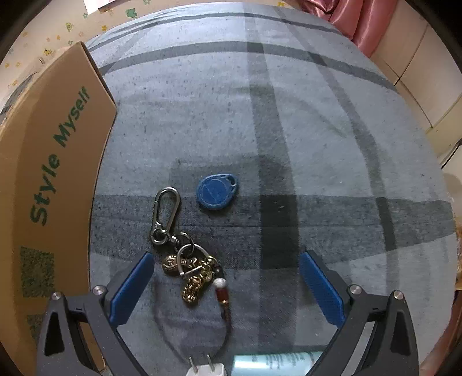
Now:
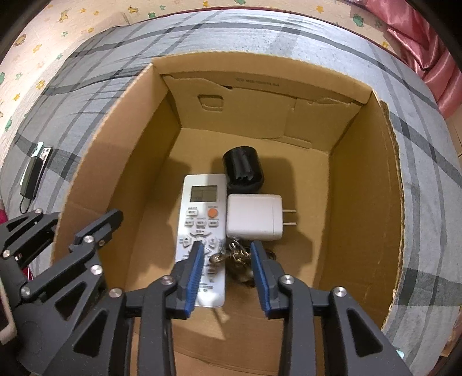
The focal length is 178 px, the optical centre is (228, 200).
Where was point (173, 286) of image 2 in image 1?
on the gripper
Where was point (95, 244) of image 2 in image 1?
on the gripper
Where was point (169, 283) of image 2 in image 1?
on the gripper
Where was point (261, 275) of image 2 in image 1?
on the gripper
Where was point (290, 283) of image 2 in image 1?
on the gripper
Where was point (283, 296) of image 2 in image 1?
on the gripper
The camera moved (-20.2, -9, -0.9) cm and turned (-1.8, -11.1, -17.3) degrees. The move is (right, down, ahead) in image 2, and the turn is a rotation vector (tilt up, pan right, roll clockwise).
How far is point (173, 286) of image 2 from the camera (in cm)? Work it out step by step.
Same point in image 1: it moves with the camera, so can't triangulate
Depth ≈ 7.4 cm
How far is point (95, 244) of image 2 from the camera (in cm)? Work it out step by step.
Same point in image 1: it moves with the camera, so can't triangulate
Depth ≈ 9.6 cm
